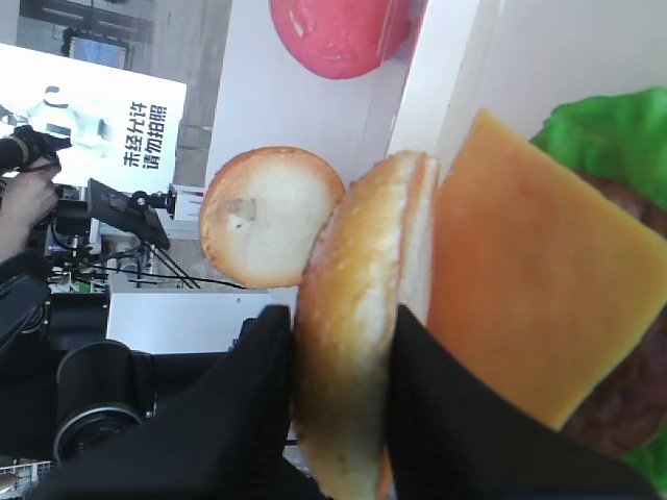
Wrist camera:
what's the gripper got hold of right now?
a golden-brown bun piece
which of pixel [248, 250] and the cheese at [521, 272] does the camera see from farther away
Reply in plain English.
Of the two, pixel [248, 250] and the cheese at [521, 272], the farther is pixel [248, 250].
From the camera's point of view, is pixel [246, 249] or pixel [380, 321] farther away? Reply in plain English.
Of pixel [380, 321] and pixel [246, 249], the more remote from the camera is pixel [246, 249].
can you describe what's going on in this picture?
a dark gripper is holding a bun-like piece close to the camera, next to an orange cheese slice, something green and leafy, and a brown patty. another round bun piece and a red object sit on a white surface. in the background there's a sign with chinese writing, some dark equipment and part of a person's hand.
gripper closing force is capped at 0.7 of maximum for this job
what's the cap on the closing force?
0.7 of maximum
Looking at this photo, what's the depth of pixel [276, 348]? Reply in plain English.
Relative to the camera, pixel [276, 348] sits at a depth of 0.096 meters.
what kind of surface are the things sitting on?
a white tabletop
